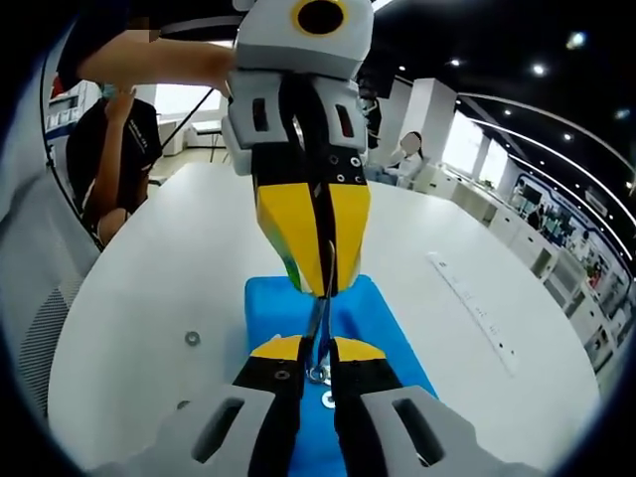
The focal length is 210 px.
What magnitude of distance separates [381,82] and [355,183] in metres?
1.87

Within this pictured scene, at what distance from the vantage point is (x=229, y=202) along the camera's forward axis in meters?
0.39

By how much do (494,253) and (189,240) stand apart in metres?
0.80

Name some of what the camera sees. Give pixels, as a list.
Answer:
- tweezers [320,323]
- washer [315,376]

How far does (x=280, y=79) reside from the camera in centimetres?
9.4

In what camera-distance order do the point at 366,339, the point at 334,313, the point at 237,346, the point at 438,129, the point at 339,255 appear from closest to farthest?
the point at 339,255
the point at 237,346
the point at 366,339
the point at 334,313
the point at 438,129

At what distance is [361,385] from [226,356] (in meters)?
0.14

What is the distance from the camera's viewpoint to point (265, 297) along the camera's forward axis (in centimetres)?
18.3

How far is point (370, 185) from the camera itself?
72.0cm

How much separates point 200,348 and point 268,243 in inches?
7.25

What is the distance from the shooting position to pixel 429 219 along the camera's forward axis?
1.908 ft

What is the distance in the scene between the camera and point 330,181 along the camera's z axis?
0.298 feet

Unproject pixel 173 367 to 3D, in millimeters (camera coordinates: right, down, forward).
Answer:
(-128, 108, 126)

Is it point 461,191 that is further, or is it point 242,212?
point 461,191

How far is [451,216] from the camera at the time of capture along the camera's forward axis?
2.270 ft

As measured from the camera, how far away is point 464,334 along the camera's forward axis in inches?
8.92

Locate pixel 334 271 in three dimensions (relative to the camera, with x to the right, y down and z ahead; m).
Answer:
(0.006, 0.012, 0.087)

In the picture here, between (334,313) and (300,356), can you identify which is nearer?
(300,356)
